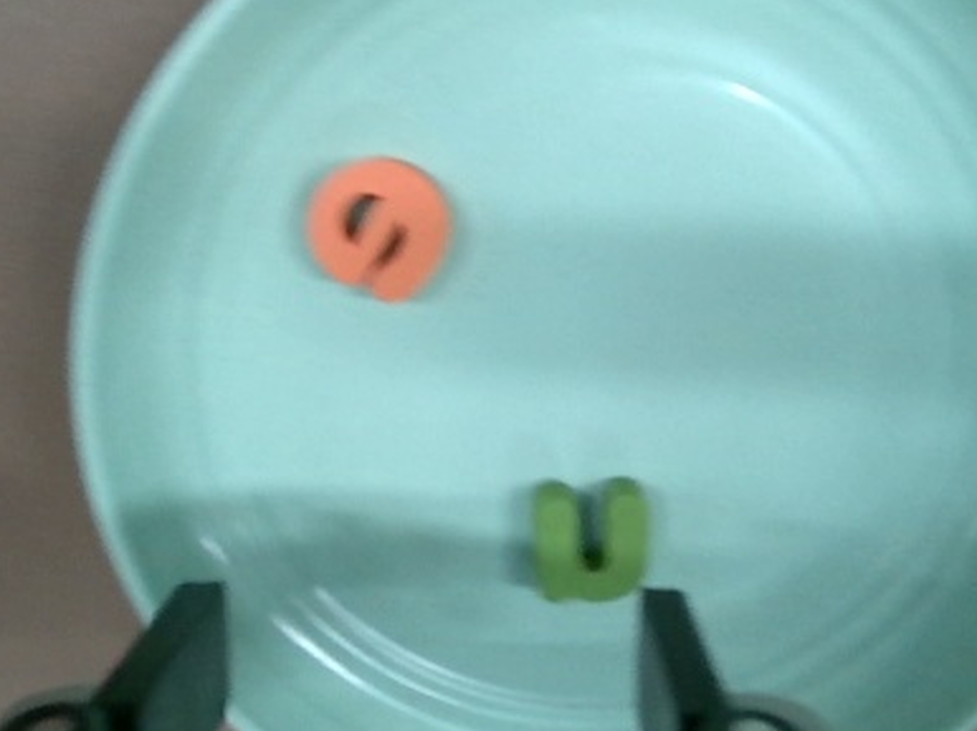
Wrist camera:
[request] Find the green plate. Give the pixel, then the depth in inches.
[reply] x=952, y=173, 7.3 inches
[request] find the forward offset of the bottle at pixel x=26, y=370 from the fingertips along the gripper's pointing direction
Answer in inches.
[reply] Not in view.
